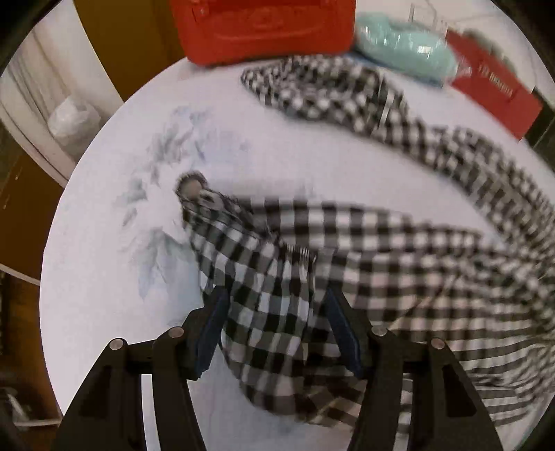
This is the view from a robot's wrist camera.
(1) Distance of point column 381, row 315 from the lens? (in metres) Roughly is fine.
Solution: 0.12 m.
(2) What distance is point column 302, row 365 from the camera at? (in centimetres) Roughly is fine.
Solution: 11 cm.
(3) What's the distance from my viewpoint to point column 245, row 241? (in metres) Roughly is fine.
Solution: 0.14 m.
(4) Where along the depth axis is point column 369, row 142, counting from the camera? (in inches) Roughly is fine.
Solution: 7 in.
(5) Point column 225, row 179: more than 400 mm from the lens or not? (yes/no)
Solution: No.
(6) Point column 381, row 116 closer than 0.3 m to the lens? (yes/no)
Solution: Yes.
